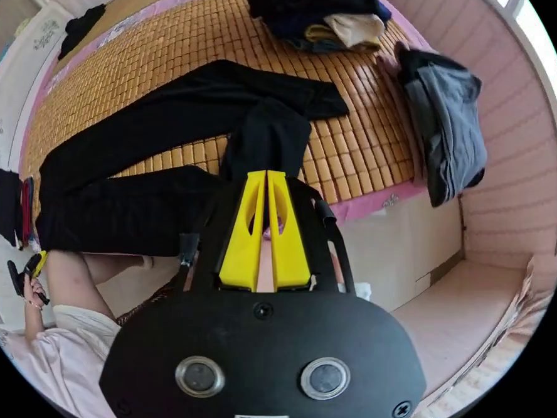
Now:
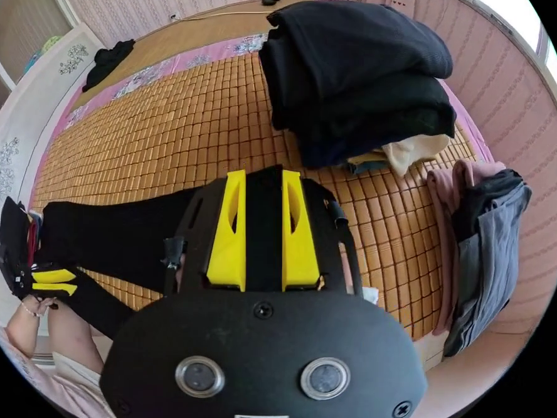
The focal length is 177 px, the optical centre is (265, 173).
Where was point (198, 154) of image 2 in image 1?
[190, 56]
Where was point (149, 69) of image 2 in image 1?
[129, 18]
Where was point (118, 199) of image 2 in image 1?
[117, 109]
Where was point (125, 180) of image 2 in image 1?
[122, 94]
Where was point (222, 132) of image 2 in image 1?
[208, 40]
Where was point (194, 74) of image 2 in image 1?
[176, 10]
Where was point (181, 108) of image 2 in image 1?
[169, 33]
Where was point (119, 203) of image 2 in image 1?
[119, 111]
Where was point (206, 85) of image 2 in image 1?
[189, 15]
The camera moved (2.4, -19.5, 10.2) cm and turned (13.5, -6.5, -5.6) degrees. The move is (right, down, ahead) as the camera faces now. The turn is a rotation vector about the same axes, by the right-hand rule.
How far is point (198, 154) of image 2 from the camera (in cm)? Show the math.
Same point in image 1: (190, 56)
Lens distortion: too large to triangulate
Estimated depth ≈ 39.5 cm
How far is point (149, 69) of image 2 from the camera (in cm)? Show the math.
Same point in image 1: (129, 18)
Lens distortion: too large to triangulate
Estimated depth ≈ 69.4 cm
